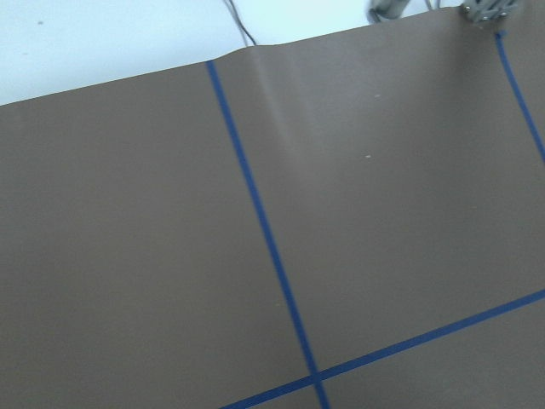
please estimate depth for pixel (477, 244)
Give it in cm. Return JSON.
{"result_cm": 49.9}
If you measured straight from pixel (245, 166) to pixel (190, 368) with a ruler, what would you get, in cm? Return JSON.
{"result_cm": 23.6}
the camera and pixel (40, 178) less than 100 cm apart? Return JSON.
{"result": true}
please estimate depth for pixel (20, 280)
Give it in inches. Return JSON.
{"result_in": 16.7}
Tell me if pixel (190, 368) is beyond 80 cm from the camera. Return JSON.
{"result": false}
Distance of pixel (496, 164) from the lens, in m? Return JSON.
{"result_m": 0.519}
